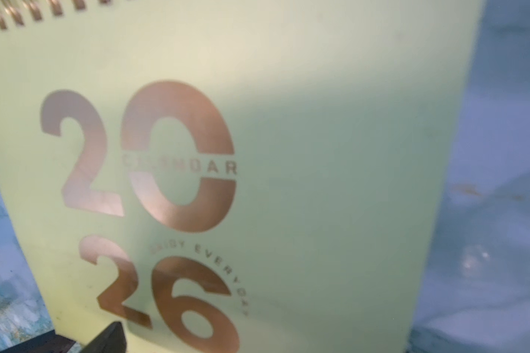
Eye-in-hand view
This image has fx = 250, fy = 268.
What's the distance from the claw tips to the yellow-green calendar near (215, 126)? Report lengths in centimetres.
Something like 7.5 centimetres.
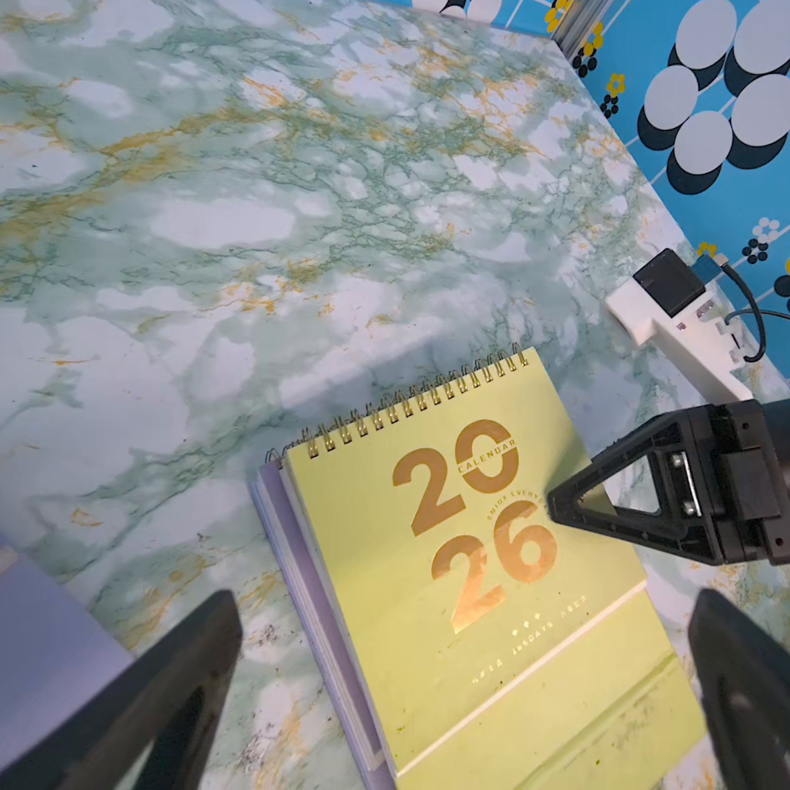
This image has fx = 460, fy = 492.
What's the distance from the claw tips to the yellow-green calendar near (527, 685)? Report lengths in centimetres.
Something like 16.9 centimetres.
